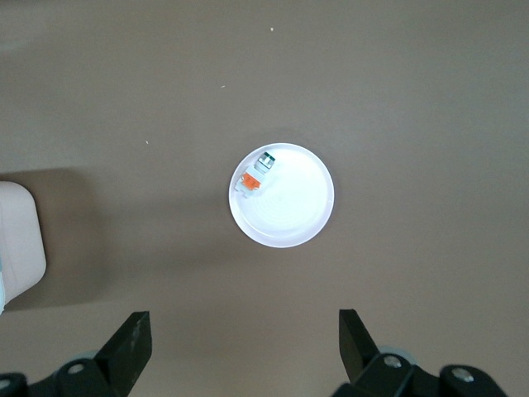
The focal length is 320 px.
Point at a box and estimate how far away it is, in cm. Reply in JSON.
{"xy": [21, 240], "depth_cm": 52.1}
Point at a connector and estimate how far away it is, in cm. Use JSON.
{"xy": [250, 180], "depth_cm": 54.7}
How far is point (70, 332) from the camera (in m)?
0.610
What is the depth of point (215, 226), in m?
0.586
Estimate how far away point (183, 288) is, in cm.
59.8
